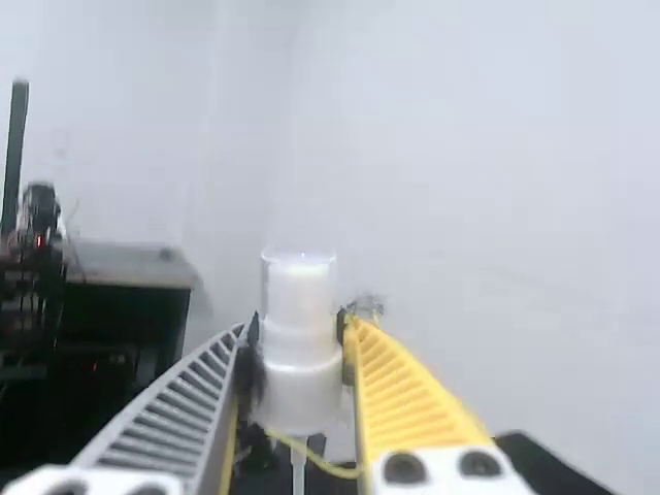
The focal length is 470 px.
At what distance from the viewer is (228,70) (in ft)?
5.230

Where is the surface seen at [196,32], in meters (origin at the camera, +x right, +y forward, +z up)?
(-0.417, 1.614, 0.717)

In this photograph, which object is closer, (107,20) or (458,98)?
(458,98)

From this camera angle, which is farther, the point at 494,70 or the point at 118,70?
the point at 118,70

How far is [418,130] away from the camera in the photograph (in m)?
0.945

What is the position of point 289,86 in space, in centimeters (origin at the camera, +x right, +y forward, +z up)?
(-8.6, 139.0, 46.1)

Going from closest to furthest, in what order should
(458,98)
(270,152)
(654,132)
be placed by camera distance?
(654,132) < (458,98) < (270,152)

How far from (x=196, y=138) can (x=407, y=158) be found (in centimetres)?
98.1

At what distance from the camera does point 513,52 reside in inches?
30.35

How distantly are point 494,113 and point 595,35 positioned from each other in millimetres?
179

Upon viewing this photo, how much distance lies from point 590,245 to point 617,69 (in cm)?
24.1

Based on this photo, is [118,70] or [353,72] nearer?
[353,72]

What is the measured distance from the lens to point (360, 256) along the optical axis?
108.4 cm

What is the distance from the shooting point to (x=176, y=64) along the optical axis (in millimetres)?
1615

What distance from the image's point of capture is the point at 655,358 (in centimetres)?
58.6

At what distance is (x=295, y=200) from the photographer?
133.7 centimetres

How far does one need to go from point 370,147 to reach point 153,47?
950 mm

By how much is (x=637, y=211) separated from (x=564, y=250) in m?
0.108

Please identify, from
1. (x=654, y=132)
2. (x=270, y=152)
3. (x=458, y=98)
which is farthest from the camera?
(x=270, y=152)

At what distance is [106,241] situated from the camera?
1667 millimetres

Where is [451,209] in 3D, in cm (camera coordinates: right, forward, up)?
(24.5, 86.5, 5.9)

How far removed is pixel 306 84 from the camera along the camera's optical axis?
4.298 ft

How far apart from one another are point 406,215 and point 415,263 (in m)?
0.102
